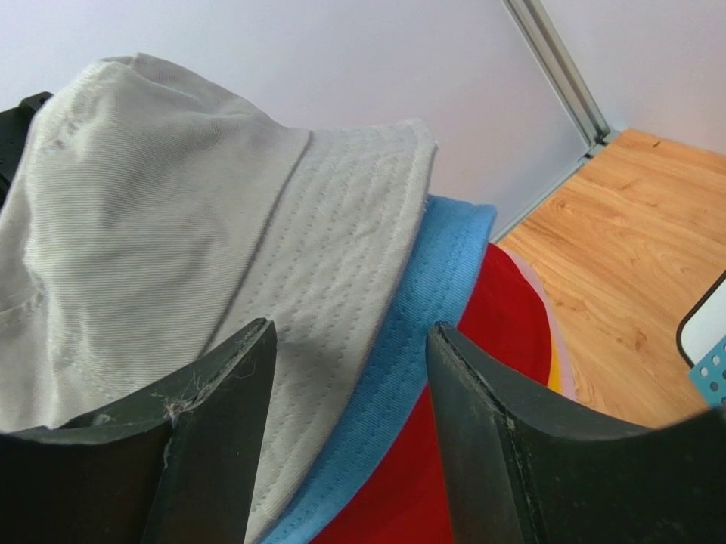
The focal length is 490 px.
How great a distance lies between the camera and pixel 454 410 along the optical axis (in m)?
0.105

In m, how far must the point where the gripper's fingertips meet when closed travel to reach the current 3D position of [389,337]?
0.014

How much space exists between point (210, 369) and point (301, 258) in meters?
0.064

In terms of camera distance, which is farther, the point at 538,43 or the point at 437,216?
the point at 538,43

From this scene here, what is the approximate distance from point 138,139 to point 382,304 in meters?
0.095

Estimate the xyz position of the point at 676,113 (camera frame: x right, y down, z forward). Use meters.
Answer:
(0.397, -0.201, 0.623)

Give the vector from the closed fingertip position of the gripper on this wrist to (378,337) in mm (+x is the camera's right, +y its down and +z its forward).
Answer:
(10, 4, 1)

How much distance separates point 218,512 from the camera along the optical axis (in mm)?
91

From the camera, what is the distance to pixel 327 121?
711 mm

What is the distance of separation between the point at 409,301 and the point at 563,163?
789 millimetres

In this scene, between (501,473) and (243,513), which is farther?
(243,513)

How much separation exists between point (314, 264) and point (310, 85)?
0.589 meters

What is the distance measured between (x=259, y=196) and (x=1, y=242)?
94 mm

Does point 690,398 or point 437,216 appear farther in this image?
point 690,398

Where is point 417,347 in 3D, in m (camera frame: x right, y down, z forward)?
(0.017, 0.023, 0.150)

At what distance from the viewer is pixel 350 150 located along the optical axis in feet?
0.567

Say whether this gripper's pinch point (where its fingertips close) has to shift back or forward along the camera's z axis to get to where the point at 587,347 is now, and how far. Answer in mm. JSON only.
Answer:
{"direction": "forward", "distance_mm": 422}

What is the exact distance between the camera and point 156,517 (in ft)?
0.212

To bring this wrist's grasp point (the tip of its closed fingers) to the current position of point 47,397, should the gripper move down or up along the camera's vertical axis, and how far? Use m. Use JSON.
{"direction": "down", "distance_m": 0.027}

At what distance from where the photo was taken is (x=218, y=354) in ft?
0.360

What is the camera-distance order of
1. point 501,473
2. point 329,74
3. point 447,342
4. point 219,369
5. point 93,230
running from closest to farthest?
point 501,473
point 219,369
point 447,342
point 93,230
point 329,74

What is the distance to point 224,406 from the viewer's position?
95 mm

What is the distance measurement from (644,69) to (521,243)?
0.900 feet

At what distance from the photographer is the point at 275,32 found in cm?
63.7

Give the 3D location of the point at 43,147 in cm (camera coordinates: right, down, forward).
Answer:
(-10.3, -4.0, 15.2)

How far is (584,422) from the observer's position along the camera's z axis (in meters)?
0.070

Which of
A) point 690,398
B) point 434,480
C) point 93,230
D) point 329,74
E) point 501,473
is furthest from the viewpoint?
point 329,74
